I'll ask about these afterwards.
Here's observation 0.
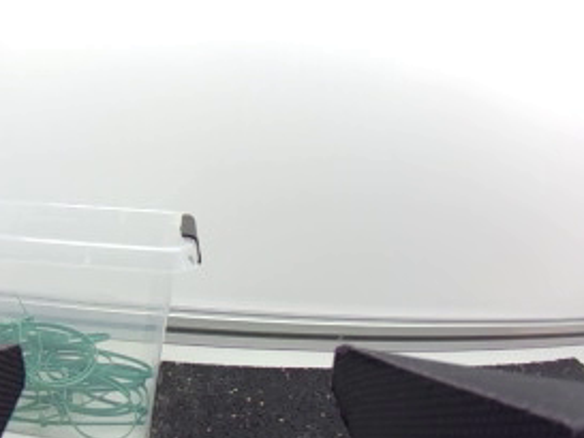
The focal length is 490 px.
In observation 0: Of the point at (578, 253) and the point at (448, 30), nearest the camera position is the point at (448, 30).
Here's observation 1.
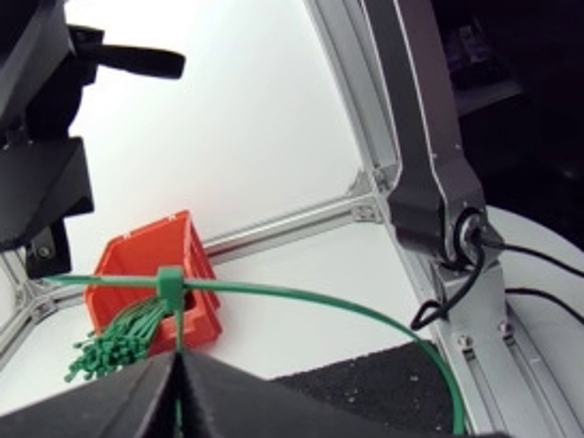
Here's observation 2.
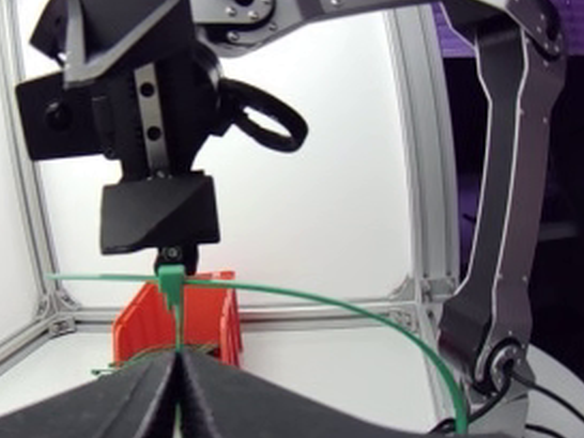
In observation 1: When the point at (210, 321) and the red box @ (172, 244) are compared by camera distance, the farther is the red box @ (172, 244).
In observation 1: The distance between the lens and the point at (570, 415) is 30 centimeters.
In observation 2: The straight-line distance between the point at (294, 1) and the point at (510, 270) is 27 centimeters.
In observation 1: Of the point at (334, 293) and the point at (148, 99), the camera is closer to the point at (334, 293).
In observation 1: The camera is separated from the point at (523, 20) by 110 centimeters.
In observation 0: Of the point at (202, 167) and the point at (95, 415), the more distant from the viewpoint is the point at (202, 167).
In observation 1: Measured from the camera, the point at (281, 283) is 71 centimeters away.
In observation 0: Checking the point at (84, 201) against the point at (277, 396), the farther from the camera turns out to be the point at (84, 201).
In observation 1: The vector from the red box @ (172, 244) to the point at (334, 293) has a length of 27 centimeters.
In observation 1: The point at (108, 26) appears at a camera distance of 72 centimeters.
